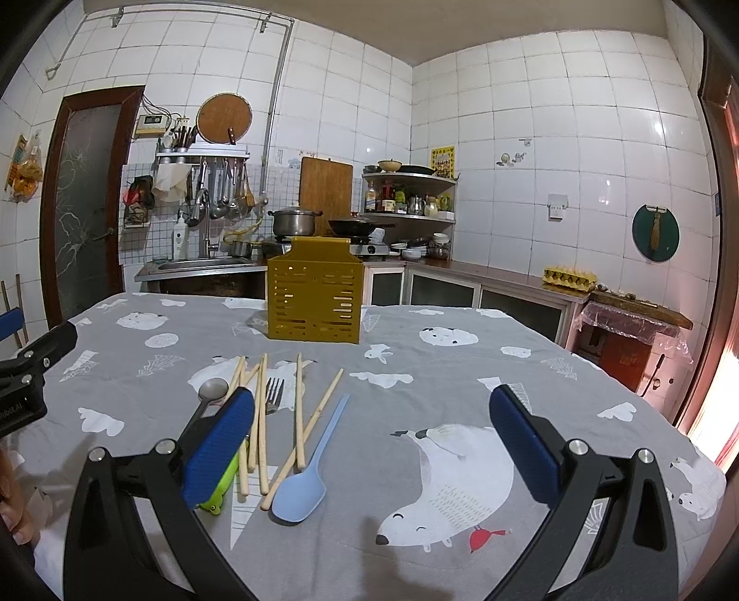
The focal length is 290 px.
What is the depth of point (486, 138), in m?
1.791
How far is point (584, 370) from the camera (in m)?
0.363
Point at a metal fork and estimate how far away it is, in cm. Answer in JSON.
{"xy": [274, 396], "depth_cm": 28.8}
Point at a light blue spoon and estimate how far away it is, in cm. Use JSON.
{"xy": [304, 480], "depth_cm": 18.1}
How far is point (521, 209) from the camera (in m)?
1.701
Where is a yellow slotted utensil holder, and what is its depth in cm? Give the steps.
Pixel: (314, 297)
Endpoints: (266, 286), (362, 291)
Apparent span = √((362 − 266)² + (291 − 286)²) = 96 px
Real span ≈ 15.4 cm
Distance from the camera = focal length × real span ÷ apparent span = 290 × 15.4 ÷ 96 = 46.5 cm
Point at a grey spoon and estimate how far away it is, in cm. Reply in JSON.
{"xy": [210, 393], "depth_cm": 26.5}
